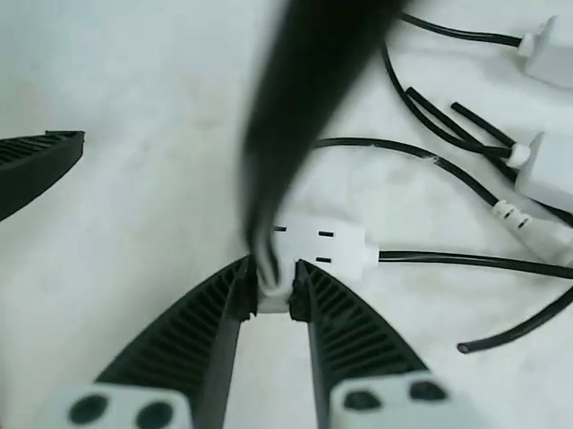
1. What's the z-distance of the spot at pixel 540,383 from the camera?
That's 178 mm.
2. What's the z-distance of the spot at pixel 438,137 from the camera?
That's 219 mm.
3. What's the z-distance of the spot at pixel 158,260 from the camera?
That's 218 mm.
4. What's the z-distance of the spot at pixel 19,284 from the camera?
That's 224 mm.
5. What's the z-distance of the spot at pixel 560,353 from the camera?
That's 181 mm.
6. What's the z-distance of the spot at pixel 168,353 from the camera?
That's 89 mm.
